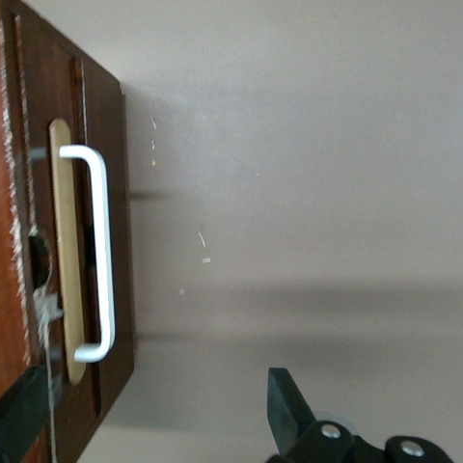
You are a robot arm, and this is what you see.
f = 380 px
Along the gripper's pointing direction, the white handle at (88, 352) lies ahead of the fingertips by 4.8in.
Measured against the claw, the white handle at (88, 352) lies left.
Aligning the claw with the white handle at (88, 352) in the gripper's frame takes 2.5in left and 1.5in down.
